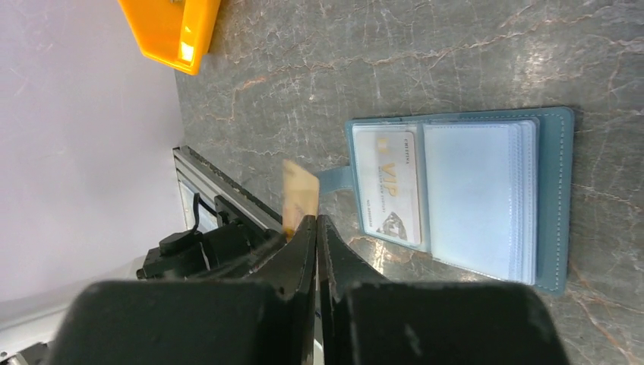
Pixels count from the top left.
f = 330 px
(1) Which has the larger distance to the camera, the gold credit card at (301, 182) or the whitish credit card at (385, 148)?
Solution: the whitish credit card
